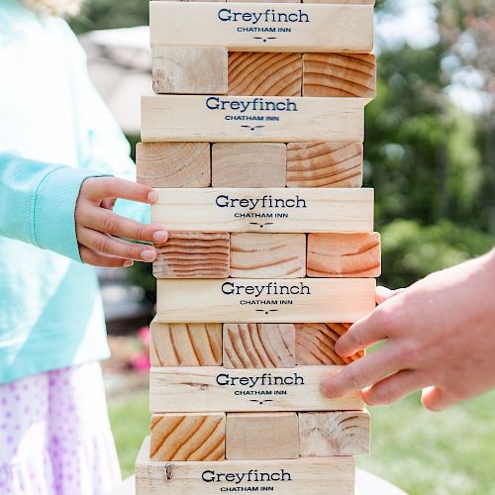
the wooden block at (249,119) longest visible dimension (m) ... 0.190
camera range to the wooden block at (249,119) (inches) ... 34.8
